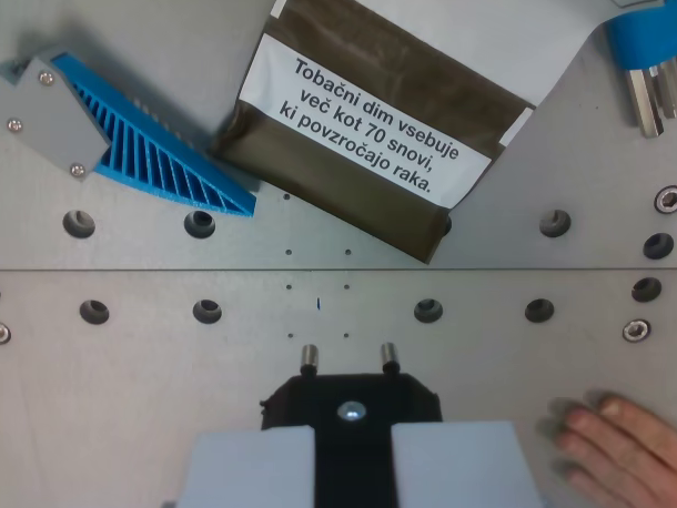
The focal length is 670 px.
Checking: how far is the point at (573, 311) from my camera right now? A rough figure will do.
Approx. 43 centimetres
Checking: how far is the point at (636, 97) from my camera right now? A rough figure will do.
Approx. 36 centimetres
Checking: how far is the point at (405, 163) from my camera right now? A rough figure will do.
Approx. 37 centimetres
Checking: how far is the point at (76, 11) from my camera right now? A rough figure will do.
Approx. 35 centimetres
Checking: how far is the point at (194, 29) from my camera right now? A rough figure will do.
Approx. 35 centimetres
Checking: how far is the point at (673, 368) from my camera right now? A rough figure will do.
Approx. 45 centimetres
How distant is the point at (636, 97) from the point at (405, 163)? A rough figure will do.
Approx. 12 centimetres
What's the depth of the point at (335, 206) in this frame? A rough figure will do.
Approx. 38 centimetres
